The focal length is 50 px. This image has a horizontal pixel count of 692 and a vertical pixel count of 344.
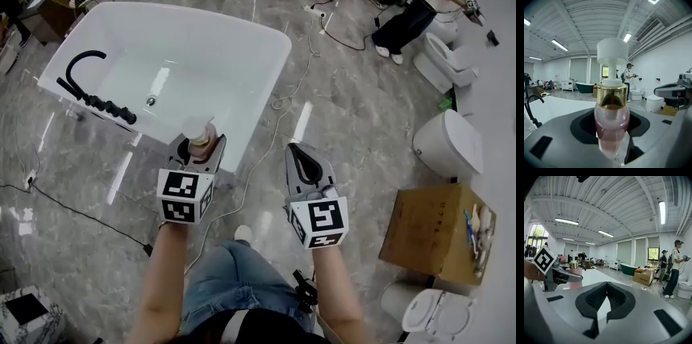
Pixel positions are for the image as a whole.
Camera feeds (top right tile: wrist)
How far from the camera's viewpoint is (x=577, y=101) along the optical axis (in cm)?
78.7

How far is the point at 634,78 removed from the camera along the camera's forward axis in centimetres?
319.6

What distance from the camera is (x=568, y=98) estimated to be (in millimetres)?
2003

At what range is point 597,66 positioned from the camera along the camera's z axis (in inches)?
136.37

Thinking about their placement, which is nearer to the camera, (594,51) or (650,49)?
(650,49)

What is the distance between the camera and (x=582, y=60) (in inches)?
127.20

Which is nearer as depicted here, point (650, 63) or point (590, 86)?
point (650, 63)

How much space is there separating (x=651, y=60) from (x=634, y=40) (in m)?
1.255

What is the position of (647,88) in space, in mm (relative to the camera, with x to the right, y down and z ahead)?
(1910, 219, 1989)

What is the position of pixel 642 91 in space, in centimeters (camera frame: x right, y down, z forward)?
(159.7, 33.8, 205.1)

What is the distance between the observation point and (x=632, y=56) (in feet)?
9.130

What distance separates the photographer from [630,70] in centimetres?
348.6

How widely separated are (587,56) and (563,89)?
9.661 feet

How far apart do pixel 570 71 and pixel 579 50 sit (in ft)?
5.516

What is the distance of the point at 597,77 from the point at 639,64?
9.760 feet

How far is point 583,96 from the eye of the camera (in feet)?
8.146

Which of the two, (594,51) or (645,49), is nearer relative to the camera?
(645,49)
